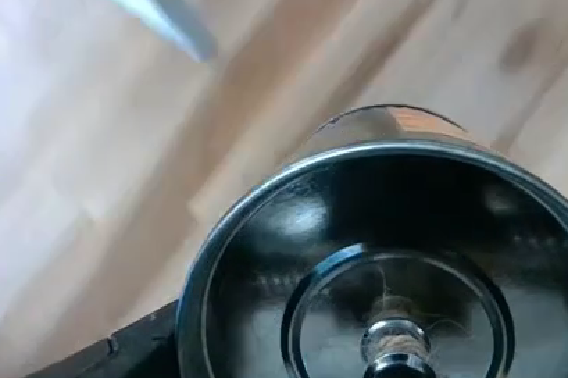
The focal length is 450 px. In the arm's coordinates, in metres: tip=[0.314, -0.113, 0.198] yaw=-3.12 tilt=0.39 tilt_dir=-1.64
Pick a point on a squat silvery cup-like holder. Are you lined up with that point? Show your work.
Squat silvery cup-like holder: at (403, 307)
Going straight down, the gripper lands at: (385, 305)
Error right in the image ≈ -0.002 m
Error up in the image ≈ 0.004 m
Image right, in the arm's axes = (cos(yaw), sin(yaw)) = (cos(-3.12), sin(-3.12)) = (-1.000, -0.022)
Image up, in the arm's axes = (-sin(yaw), cos(yaw)) = (0.022, -1.000)
Move = error right · image right + error up · image up = -0.002 · (-1.000, -0.022) + 0.004 · (0.022, -1.000) = (0.002, -0.004) m
Target = tip + move = (0.314, -0.113) + (0.002, -0.004) = (0.316, -0.117) m
Distance to move = √(0.002² + (-0.004)²) = 0.004 m
Lined up (within 0.02 m)? 0.004 < 0.02, so yes
